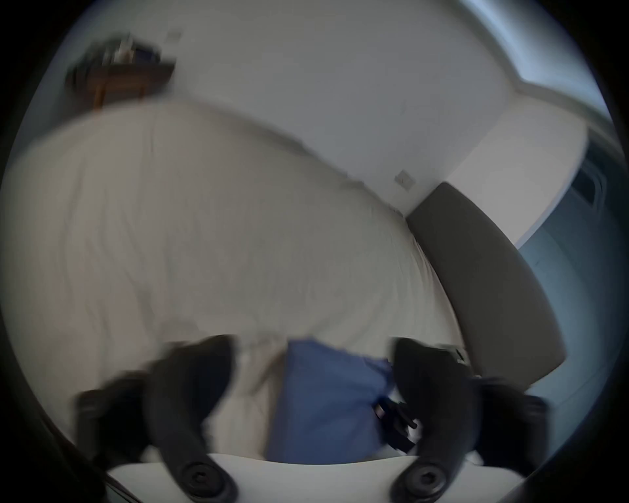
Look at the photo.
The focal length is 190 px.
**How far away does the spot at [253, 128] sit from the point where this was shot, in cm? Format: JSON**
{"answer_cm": 76.3}

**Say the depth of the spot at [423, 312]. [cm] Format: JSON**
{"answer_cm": 59.0}

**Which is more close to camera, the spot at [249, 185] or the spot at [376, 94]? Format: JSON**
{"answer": "spot at [249, 185]"}

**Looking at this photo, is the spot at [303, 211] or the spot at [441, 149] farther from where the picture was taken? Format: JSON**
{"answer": "spot at [441, 149]"}

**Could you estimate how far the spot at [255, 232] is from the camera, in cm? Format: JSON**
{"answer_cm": 34.8}

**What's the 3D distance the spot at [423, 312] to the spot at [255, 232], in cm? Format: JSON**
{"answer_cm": 62.6}

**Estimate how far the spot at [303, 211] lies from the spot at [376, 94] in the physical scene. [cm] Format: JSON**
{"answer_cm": 106.0}

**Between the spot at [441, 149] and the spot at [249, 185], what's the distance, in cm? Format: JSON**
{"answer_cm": 142.8}

